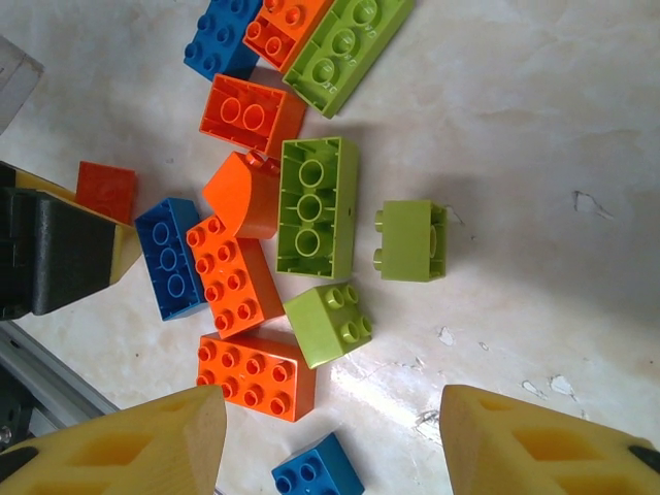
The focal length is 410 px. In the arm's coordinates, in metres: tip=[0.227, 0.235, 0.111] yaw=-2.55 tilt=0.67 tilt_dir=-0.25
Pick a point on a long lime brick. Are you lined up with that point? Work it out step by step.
Long lime brick: at (318, 206)
Going straight down, the gripper lands at: (436, 336)
Error right in the image ≈ -0.052 m
Error up in the image ≈ 0.060 m
Image right, in the arm's axes = (cos(yaw), sin(yaw)) = (cos(-2.55), sin(-2.55)) = (-0.830, -0.558)
Image up, in the arm's axes = (-sin(yaw), cos(yaw)) = (0.558, -0.830)
Move = error right × image right + error up × image up = -0.052 × (-0.830, -0.558) + 0.060 × (0.558, -0.830) = (0.077, -0.021) m
Target = tip + move = (0.227, 0.235) + (0.077, -0.021) = (0.304, 0.214) m
Length of the move = √(0.077² + (-0.021)²) = 0.080 m
Lined up (within 0.02 m)? 0.080 ≥ 0.02, so no
